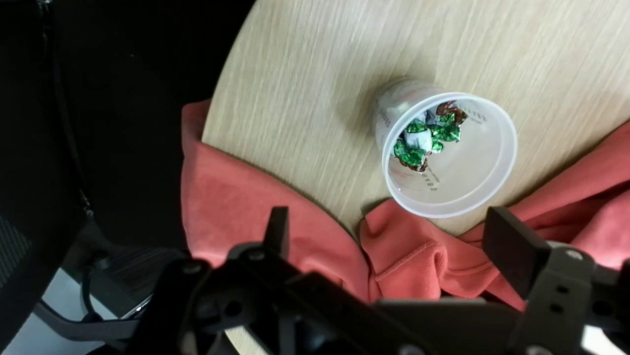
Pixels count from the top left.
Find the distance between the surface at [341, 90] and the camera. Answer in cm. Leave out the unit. 33
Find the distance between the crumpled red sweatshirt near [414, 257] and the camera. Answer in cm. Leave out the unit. 34
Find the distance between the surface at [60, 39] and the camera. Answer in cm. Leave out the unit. 52
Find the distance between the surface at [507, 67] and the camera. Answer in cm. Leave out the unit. 34
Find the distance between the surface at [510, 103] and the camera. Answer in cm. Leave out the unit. 36
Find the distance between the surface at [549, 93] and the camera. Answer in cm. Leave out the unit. 36
